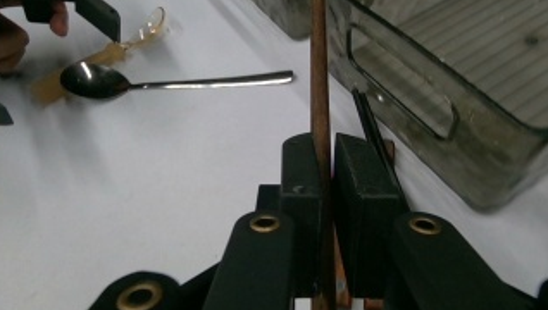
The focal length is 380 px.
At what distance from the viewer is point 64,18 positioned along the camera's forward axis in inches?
10.89

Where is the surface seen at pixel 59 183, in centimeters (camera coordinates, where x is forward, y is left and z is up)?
(26.3, 14.8, -1.9)

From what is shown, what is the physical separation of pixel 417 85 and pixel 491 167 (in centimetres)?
5.9

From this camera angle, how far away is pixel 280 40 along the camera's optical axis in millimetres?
303

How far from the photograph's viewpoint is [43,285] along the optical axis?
0.730ft

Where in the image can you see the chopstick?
(317, 59)

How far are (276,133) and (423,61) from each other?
0.365 ft

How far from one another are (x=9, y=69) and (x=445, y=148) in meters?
0.337

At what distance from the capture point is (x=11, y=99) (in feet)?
1.060

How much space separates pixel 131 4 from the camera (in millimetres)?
374

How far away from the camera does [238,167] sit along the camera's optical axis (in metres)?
0.241

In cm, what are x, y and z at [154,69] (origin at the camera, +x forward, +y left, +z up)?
(31.2, 10.0, 7.1)

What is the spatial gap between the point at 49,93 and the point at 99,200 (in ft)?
0.393

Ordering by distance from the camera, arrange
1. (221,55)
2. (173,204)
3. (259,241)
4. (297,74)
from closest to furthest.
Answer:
(259,241) → (173,204) → (297,74) → (221,55)

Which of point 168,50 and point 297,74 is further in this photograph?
point 168,50

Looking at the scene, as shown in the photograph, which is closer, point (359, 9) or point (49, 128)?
point (359, 9)

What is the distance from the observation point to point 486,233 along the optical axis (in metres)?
0.190

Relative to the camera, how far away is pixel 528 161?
0.495 feet
